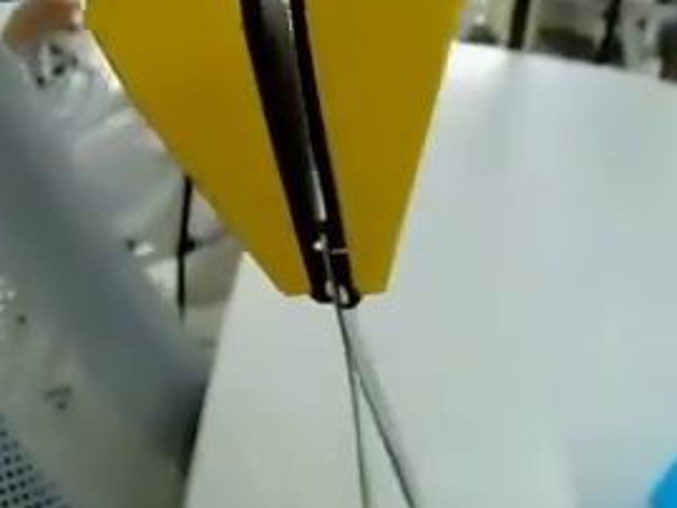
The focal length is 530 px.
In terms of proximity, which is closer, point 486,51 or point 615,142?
point 615,142

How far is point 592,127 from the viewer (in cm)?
44.3

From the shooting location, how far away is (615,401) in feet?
0.652

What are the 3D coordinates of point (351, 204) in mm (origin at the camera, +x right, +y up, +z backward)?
(1, 5, -60)

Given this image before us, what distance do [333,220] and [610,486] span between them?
17.1 cm

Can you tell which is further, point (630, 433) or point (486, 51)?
point (486, 51)

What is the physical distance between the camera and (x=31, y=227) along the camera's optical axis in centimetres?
15.9

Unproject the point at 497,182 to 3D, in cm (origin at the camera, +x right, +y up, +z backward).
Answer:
(10.5, 4.9, -34.4)

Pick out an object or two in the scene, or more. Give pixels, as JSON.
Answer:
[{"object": "tweezers", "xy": [368, 413]}]

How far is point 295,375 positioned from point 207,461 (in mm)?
52

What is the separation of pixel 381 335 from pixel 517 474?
0.084 metres

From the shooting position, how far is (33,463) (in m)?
0.151

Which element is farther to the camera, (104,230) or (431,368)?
(431,368)

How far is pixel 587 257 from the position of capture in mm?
280

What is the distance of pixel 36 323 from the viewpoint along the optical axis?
0.162 metres

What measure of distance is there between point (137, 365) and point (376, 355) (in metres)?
0.097

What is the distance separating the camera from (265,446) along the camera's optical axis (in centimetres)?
18.3

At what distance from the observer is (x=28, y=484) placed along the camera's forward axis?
14.7 cm
